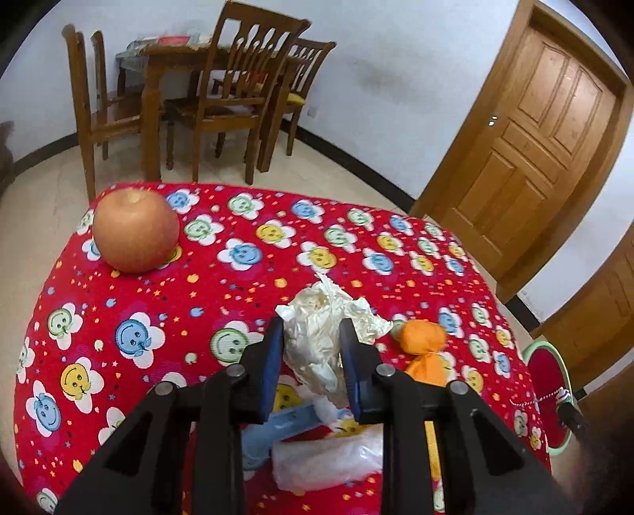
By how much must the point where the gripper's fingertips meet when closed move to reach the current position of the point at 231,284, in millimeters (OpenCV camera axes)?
(-66, -17, 57)

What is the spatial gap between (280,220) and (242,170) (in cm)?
129.3

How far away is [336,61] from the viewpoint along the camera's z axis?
4.643 feet

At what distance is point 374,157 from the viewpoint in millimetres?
1636

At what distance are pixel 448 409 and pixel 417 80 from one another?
1.764 metres

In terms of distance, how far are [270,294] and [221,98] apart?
0.980 m

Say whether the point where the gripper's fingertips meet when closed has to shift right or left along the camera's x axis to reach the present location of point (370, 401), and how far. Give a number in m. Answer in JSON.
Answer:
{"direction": "right", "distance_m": 0.018}

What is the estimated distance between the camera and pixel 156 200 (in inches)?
6.14

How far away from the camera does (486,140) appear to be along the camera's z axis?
120.7 cm

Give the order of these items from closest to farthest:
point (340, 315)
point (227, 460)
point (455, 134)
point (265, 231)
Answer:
1. point (227, 460)
2. point (340, 315)
3. point (265, 231)
4. point (455, 134)

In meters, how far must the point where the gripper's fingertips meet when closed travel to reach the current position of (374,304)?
0.104

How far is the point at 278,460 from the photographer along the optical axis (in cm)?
9.7

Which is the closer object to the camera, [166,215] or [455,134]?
[166,215]

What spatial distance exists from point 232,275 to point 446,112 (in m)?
1.615

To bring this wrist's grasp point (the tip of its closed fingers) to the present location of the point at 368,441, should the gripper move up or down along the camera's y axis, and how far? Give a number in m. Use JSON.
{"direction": "down", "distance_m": 0.067}

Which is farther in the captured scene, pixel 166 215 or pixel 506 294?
pixel 506 294

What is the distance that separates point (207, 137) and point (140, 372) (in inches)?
74.03

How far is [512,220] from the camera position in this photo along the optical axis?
1285 millimetres

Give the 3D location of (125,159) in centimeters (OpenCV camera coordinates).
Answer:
(-126.4, -68.8, 115.3)

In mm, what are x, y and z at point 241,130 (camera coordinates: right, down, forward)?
(-610, -1105, 1782)

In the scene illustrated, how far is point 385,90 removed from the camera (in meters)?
1.328

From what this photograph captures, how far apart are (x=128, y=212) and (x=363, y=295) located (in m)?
0.211

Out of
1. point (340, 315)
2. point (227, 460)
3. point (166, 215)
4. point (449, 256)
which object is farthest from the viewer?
point (449, 256)

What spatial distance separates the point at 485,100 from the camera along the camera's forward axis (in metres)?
0.933

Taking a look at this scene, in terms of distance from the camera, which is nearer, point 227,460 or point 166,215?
point 227,460

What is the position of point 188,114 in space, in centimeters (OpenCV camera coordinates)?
(-52.7, -61.9, 78.7)

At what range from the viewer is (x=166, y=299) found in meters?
0.158
